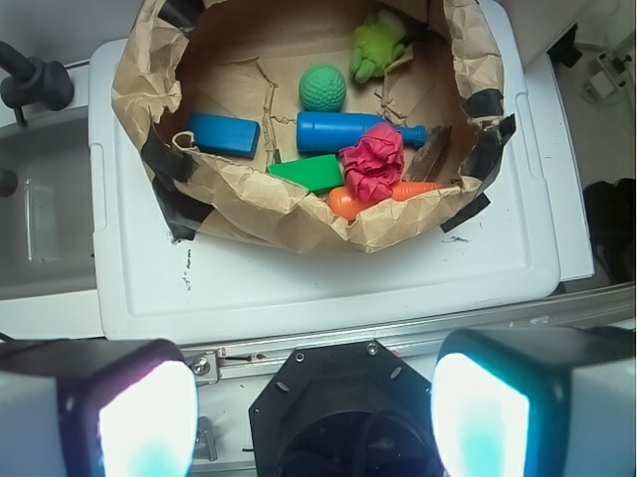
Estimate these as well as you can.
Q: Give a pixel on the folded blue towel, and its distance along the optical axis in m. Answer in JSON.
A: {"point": null, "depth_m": null}
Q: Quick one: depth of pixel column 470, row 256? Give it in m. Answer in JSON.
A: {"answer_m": 0.272}
